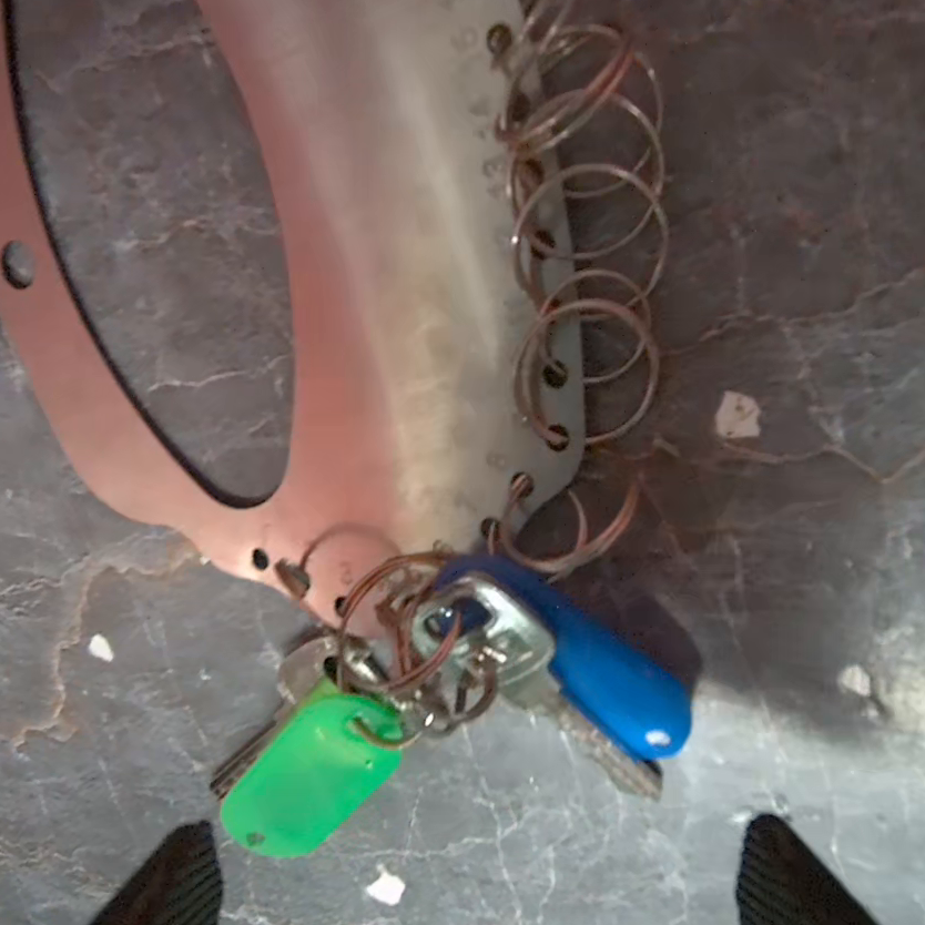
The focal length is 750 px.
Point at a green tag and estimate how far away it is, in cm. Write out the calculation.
Pixel: (319, 770)
Opposite edges: (272, 740), (356, 810)
Span in the image = sqrt((356 - 272)^2 + (810 - 740)^2) = 109 px
Real span ≈ 2.1 cm
Depth = focal length * real span / span in the image = 750 * 2.1 / 109 = 14.4 cm
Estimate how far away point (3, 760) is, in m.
0.186
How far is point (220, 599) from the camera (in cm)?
15.5
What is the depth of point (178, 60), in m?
0.134
